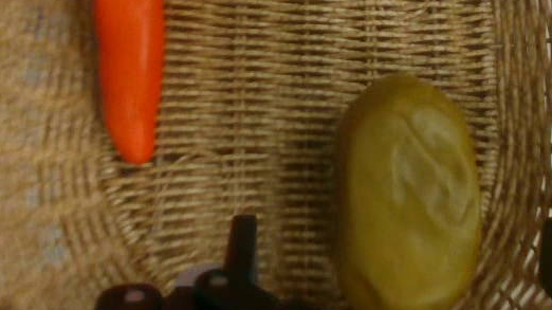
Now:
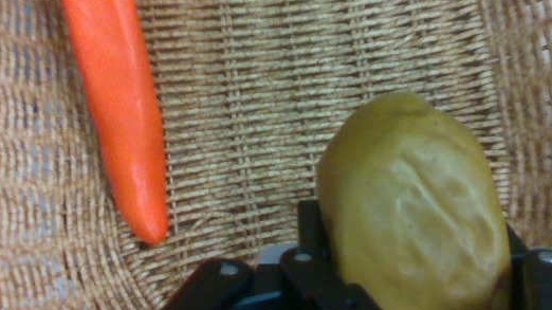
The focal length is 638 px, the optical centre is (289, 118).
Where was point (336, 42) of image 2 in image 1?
[349, 5]
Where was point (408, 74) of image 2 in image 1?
[414, 46]
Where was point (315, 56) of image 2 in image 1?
[326, 15]
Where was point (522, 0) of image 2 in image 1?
out of view
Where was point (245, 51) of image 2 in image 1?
out of view
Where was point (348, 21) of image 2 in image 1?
out of view
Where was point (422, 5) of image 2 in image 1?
out of view
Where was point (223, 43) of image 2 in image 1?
out of view
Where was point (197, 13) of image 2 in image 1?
out of view
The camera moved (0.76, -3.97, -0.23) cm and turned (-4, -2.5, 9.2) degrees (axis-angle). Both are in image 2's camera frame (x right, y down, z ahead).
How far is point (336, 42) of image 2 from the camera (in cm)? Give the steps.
In image 1: (349, 5)
Lens distortion: small
With the camera's turn undone = (349, 5) rotated by (4, 2.5, -9.2) degrees = (355, -53)
Shift in y = -53 − 42 = -95 px
Pixels from centre = -53 − 118 = -171 px
Depth = (focal length × move down − pixels from centre × move ahead) ÷ shift = (638 × (-3.97) − (-171) × (-0.23)) ÷ (-95) = (-2532.86 − 39.33) ÷ (-95) = -2572.19 ÷ (-95) = 27.1 cm
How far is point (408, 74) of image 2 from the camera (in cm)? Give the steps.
In image 1: (414, 46)
Lens distortion: small
With the camera's turn undone = (414, 46) rotated by (4, 2.5, -9.2) degrees = (428, -22)
Shift in y = -22 − 74 = -96 px
Pixels from centre = -22 − 118 = -140 px
Depth = (focal length × move down − pixels from centre × move ahead) ÷ shift = (638 × (-3.97) − (-140) × (-0.23)) ÷ (-96) = (-2532.86 − 32.2) ÷ (-96) = -2565.06 ÷ (-96) = 26.7 cm
